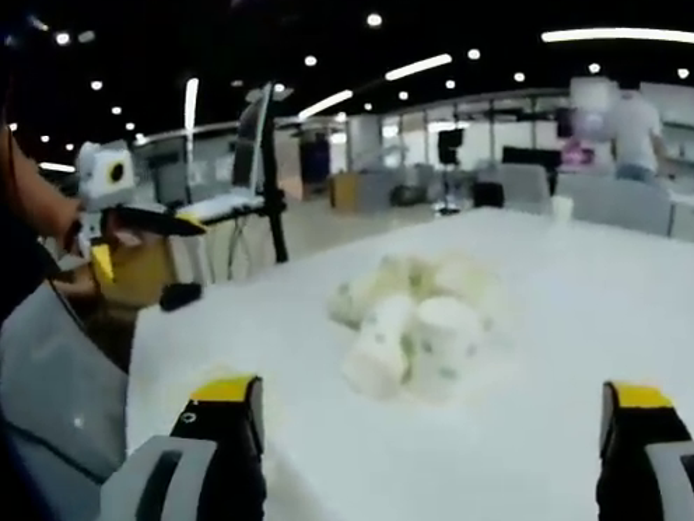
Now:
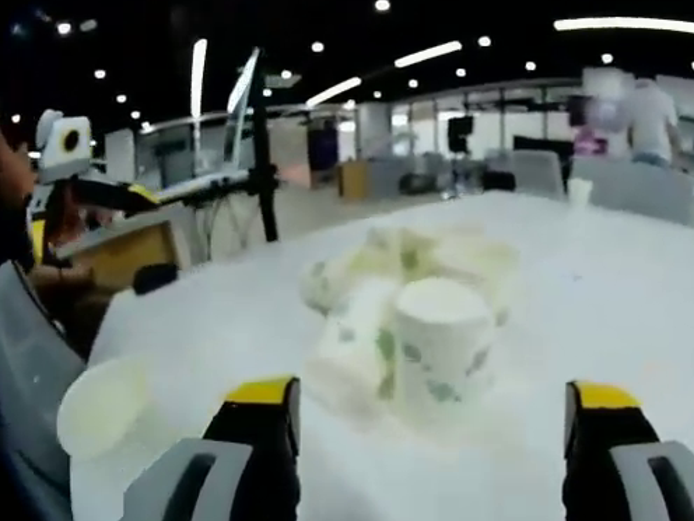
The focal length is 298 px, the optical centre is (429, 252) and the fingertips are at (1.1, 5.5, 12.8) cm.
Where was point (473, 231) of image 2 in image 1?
[467, 261]
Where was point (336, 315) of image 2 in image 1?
[369, 324]
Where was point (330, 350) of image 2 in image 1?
[369, 348]
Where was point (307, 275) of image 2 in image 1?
[334, 294]
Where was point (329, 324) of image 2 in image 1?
[365, 332]
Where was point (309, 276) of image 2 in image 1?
[336, 295]
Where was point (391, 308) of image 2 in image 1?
[408, 319]
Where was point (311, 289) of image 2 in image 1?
[337, 305]
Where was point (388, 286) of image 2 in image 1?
[405, 304]
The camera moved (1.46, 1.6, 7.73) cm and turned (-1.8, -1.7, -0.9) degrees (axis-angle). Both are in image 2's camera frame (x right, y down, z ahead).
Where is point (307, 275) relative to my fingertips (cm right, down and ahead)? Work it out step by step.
Match in image 1: (334, 294)
Lens distortion: too large to triangulate
Depth ≈ 29.6 cm
Right of the camera ≈ -12.9 cm
Down from the camera ≈ 2.5 cm
From the fingertips = (right, down, depth) - fingertips = (-12.9, 2.5, 29.6) - (1.1, 5.5, 12.8) = (-14.0, -3.0, 16.8) cm
If I closed now, would that point be between the fingertips? no
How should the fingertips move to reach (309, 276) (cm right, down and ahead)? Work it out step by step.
Match in image 1: (336, 295)
Lens distortion: small
With the camera's turn undone = (336, 295) rotated by (1.8, 1.7, 0.9) degrees = (345, 284)
Shift in x = 345 - 309 = 36 px
Pixels from centre = 345 - 429 = -84 px
Depth = (focal length · move right - pixels from centre · move ahead) / shift = (298 · 1.46 - (-84) · 7.73) / 36 = (435.08 - (-649.32)) / 36 = 1084.4 / 36 = 30.1 cm
Right of the camera ≈ -12.8 cm
Down from the camera ≈ 2.6 cm
From the fingertips = (right, down, depth) - fingertips = (-12.8, 2.6, 30.1) - (1.1, 5.5, 12.8) = (-13.9, -2.9, 17.3) cm
If I closed now, would that point be between the fingertips? no
